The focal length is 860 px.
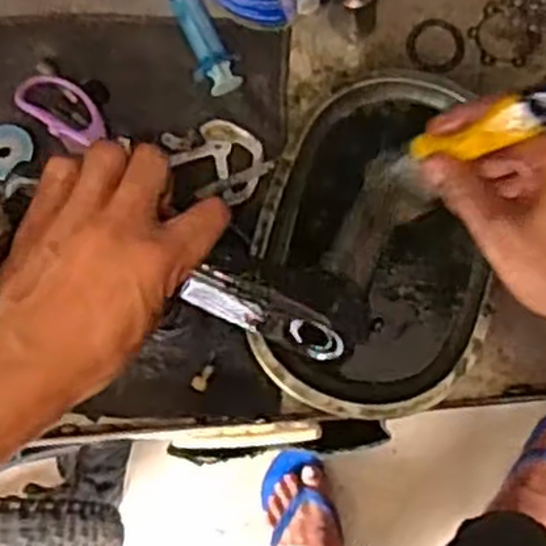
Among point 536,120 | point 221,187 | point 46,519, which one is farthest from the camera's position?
point 46,519

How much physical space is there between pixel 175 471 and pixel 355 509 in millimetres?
278

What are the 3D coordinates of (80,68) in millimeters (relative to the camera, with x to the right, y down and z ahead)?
(-135, -144, 612)

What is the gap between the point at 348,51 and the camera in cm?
60.0

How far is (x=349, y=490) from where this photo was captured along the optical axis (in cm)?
132.7

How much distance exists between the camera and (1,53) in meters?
0.621

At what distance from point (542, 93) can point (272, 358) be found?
23.4 centimetres

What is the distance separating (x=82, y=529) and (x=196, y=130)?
56.5cm

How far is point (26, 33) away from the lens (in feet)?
2.035

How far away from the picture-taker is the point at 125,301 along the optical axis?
439 mm

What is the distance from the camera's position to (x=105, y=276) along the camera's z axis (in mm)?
439

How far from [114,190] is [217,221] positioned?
5.4 cm

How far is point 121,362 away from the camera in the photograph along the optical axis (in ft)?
1.469

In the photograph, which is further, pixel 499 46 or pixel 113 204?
pixel 499 46

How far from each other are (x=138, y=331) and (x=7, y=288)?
0.070 meters

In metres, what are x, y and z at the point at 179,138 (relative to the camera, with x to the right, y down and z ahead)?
(-0.063, -0.091, 0.587)

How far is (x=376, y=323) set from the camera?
0.569 metres

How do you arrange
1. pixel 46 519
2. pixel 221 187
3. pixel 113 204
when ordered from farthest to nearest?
1. pixel 46 519
2. pixel 221 187
3. pixel 113 204

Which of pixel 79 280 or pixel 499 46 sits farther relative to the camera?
pixel 499 46

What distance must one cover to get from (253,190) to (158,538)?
35.76 inches

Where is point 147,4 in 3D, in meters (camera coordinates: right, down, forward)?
(-0.091, -0.194, 0.621)

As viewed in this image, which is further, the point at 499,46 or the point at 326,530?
the point at 326,530

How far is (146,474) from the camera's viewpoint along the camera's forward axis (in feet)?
4.525
